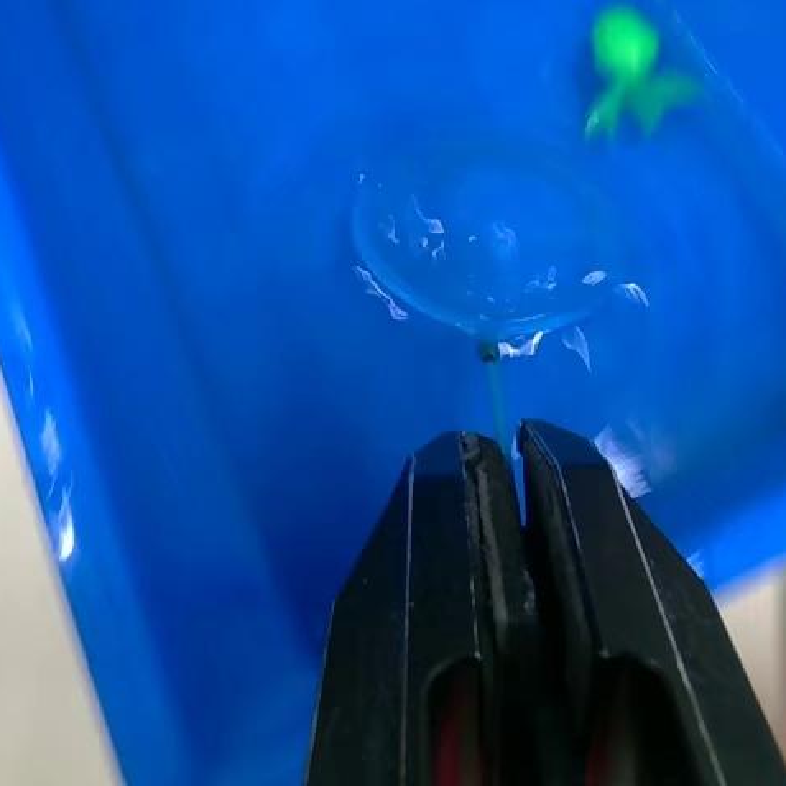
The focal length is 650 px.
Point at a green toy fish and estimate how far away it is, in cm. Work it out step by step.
Position in the image: (625, 41)
Edges: (599, 71), (690, 78)
Span in the image = sqrt((690 - 599)**2 + (78 - 71)**2) = 91 px
True span ~ 2.6 cm
Depth = focal length * true span / span in the image = 650 * 2.6 / 91 = 18.6 cm
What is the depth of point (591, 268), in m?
0.168
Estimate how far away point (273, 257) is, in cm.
16.5
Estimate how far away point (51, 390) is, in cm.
8.8
